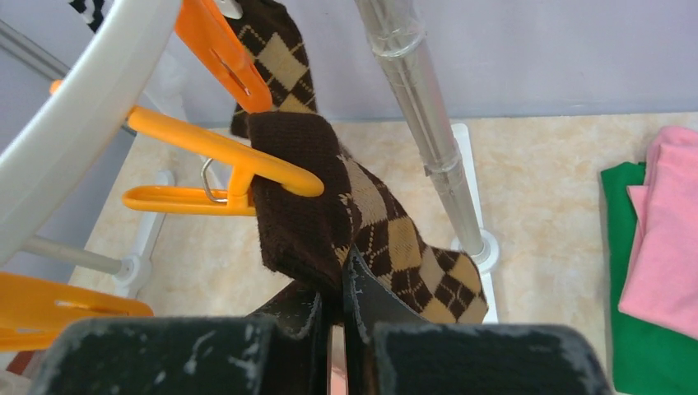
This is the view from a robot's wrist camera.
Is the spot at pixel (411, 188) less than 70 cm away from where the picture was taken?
Yes
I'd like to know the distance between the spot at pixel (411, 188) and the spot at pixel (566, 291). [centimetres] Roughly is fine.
About 23 cm
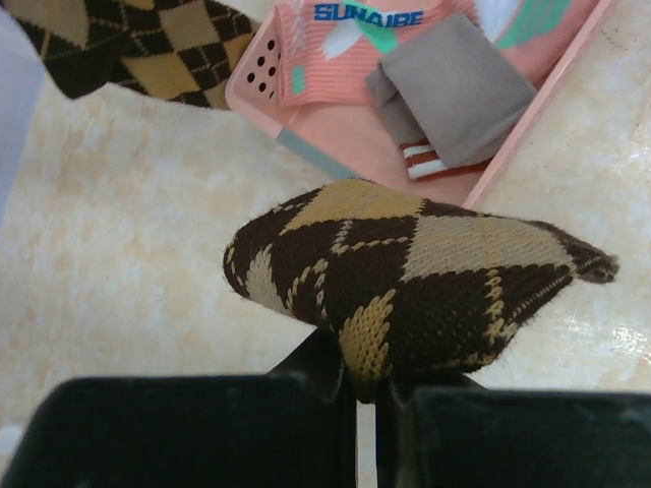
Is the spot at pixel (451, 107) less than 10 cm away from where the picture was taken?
No
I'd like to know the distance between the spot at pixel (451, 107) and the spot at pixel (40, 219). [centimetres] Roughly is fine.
About 48 cm
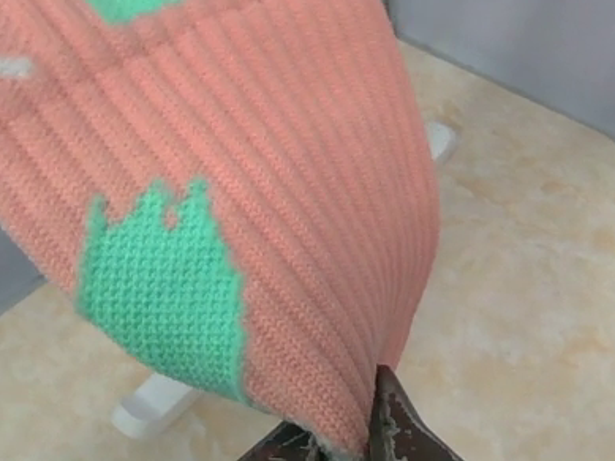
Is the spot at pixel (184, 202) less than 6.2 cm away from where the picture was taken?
No
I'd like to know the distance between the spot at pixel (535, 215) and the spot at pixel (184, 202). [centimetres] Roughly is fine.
About 52 cm
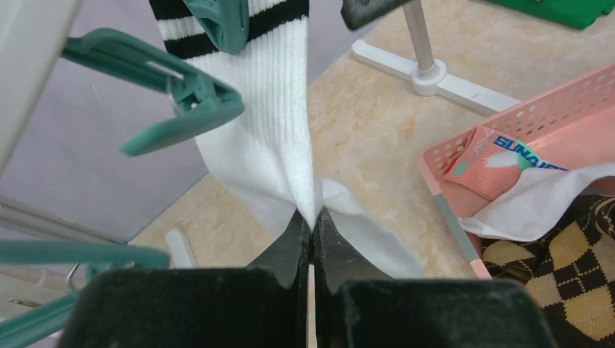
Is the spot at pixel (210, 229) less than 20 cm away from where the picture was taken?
No
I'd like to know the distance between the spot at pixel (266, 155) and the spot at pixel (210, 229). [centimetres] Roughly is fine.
About 48 cm
